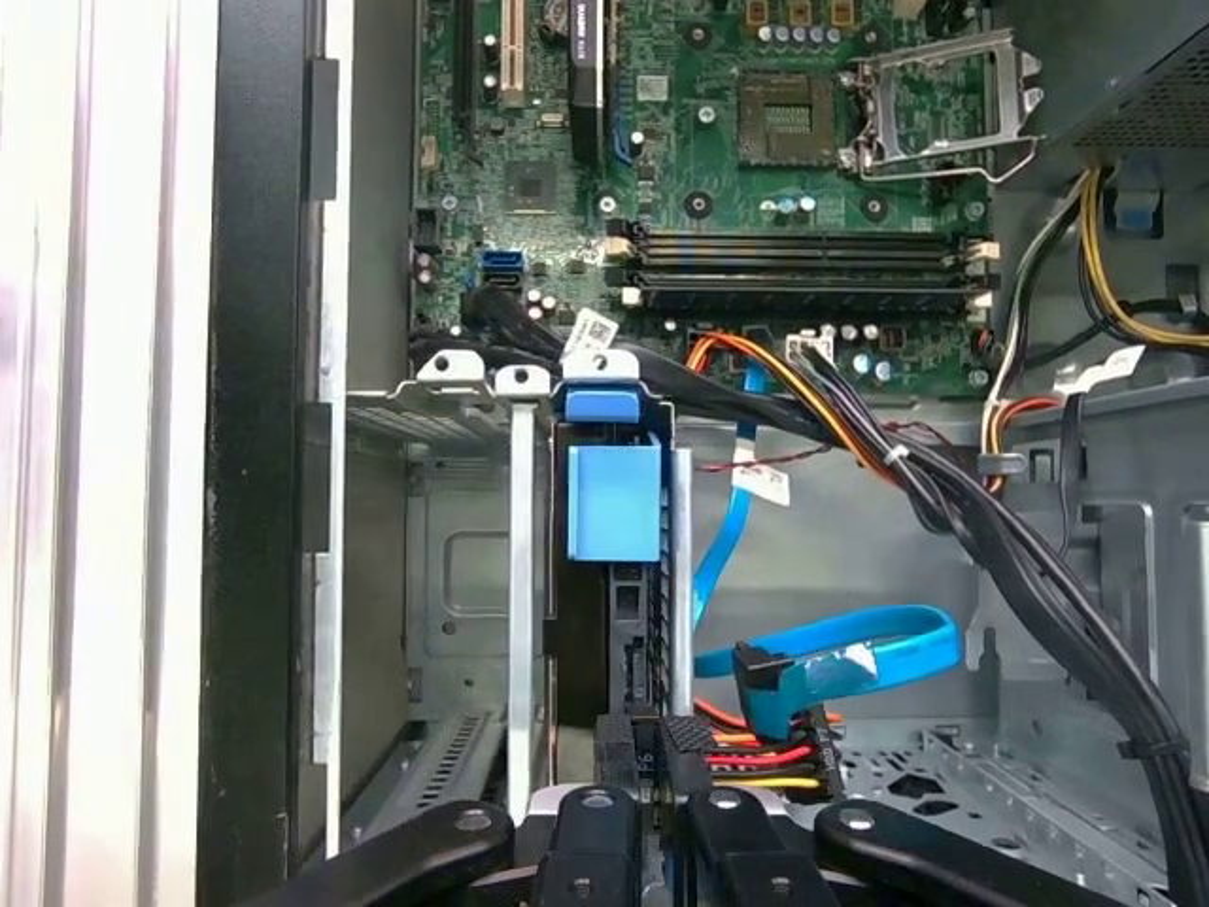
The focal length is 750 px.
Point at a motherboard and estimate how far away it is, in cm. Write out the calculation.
Position in the image: (635, 161)
Endpoints: (418, 199), (988, 199)
Apparent size = 988 - 418 = 570 px
Physical size: about 24.2 cm
Depth = focal length * physical size / apparent size = 750 * 24.2 / 570 = 31.8 cm
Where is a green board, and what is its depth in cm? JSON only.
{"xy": [686, 89], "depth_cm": 31.9}
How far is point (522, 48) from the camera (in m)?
0.303
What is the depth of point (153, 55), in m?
0.338
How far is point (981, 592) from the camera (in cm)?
26.7
